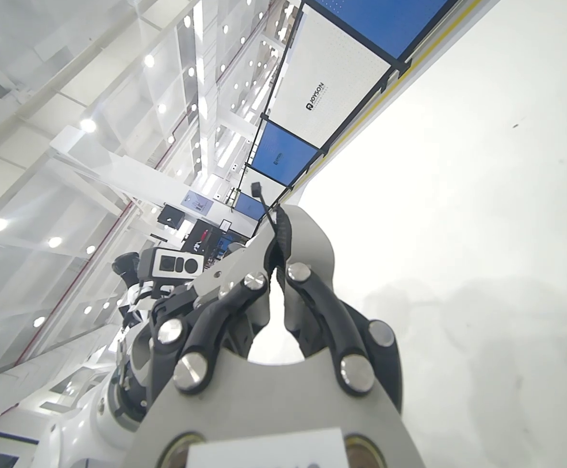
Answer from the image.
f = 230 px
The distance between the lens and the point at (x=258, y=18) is eighteen feet.
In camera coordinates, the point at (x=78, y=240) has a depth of fifteen feet.
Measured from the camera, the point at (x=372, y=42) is six feet away.
